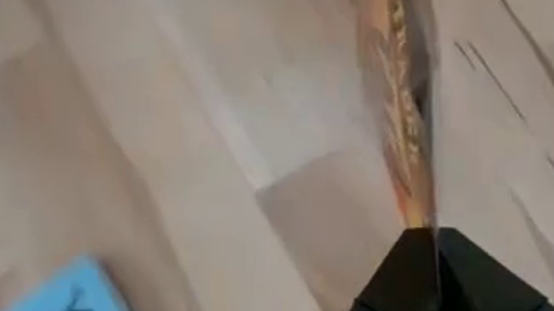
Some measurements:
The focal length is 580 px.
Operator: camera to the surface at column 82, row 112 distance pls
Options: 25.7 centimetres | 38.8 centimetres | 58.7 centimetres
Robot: 25.7 centimetres
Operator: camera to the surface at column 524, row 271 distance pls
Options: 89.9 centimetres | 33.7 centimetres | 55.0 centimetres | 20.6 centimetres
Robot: 20.6 centimetres
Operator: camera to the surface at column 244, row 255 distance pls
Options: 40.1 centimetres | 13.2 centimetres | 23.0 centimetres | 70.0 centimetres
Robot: 23.0 centimetres
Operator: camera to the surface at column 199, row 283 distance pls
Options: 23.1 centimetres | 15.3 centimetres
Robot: 23.1 centimetres
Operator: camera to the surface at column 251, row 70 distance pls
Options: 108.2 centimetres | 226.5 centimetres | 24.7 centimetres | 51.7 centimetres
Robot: 24.7 centimetres
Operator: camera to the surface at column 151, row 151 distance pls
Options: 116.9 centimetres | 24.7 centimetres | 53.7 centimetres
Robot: 24.7 centimetres
